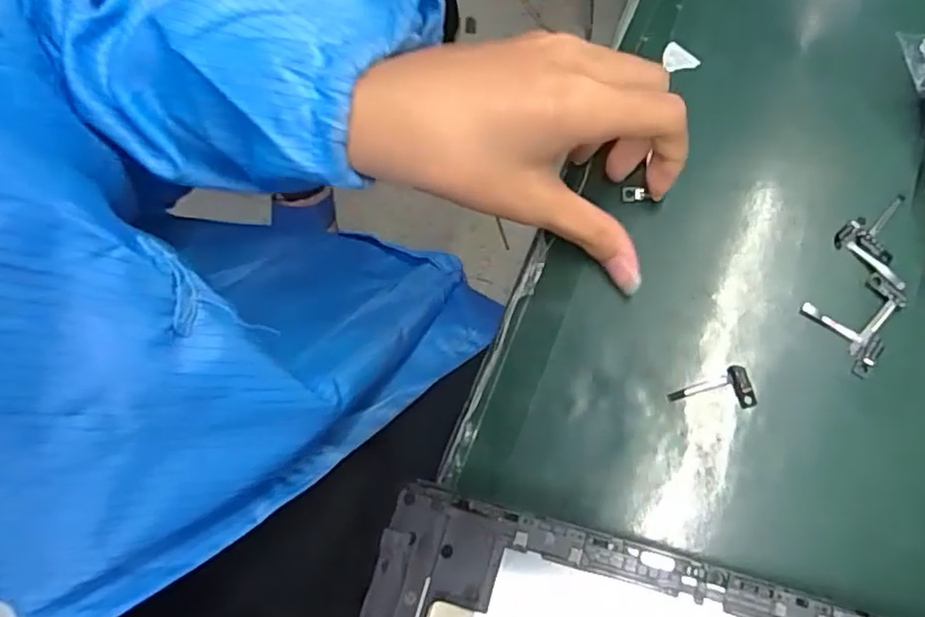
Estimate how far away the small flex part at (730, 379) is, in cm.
27.8
